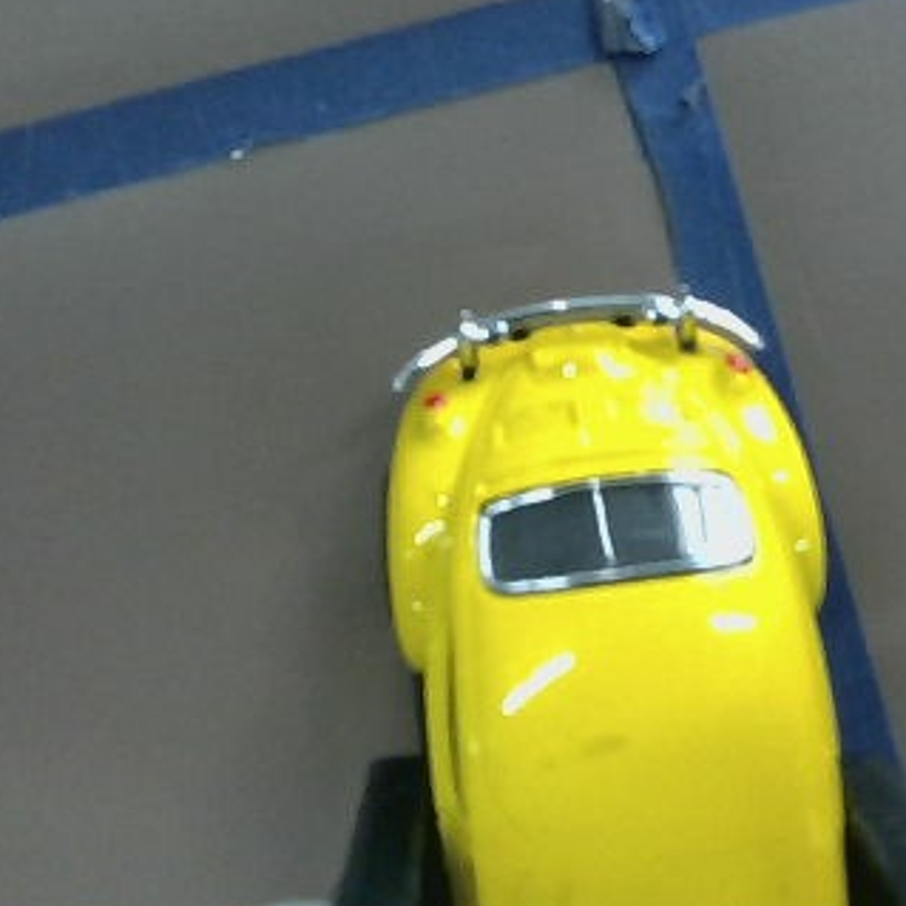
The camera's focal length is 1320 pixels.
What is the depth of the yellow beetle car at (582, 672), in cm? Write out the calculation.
True span: about 3.9 cm
Opposite edges: (425, 683), (821, 657)
Span in pixels = sqrt((821 - 425)^2 + (683 - 657)^2) = 397 px
Distance from the camera = focal length * true span / span in pixels = 1320 * 3.9 / 397 = 13.0 cm
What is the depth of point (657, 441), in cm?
13.5
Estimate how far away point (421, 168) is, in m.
0.160
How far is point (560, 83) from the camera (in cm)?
16.1
